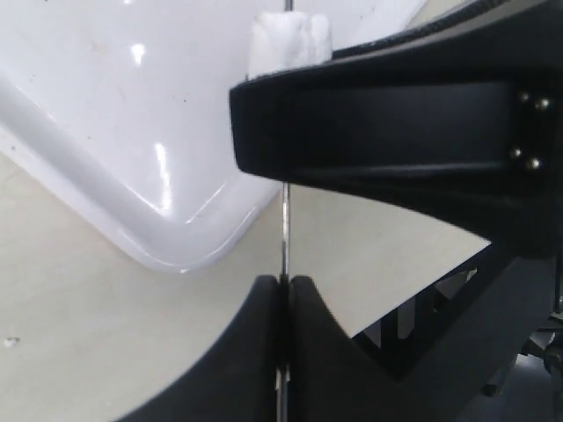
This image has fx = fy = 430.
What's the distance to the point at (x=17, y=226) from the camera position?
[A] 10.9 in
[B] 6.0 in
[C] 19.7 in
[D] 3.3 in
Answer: [B]
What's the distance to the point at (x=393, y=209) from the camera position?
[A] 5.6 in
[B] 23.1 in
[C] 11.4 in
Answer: [C]
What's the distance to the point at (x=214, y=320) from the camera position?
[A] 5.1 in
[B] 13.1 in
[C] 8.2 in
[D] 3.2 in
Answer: [C]
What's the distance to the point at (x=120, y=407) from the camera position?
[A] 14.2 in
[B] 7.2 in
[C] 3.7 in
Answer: [B]
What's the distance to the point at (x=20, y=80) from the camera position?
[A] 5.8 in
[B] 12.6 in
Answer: [A]
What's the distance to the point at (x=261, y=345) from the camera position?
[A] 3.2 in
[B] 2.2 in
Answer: [A]
